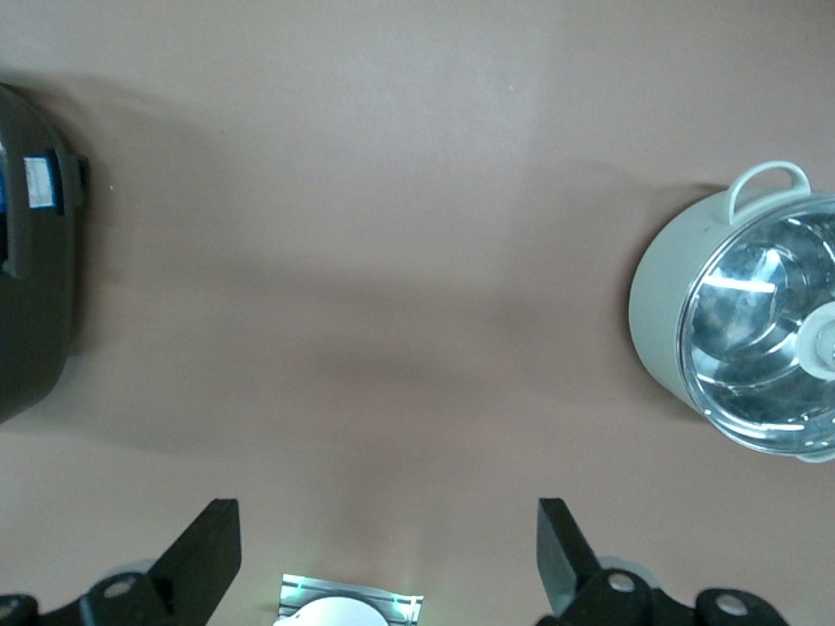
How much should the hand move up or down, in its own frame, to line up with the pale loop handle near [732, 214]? up by 0.129 m
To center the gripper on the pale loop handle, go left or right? right
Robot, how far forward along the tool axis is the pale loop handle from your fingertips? roughly 0.290 m
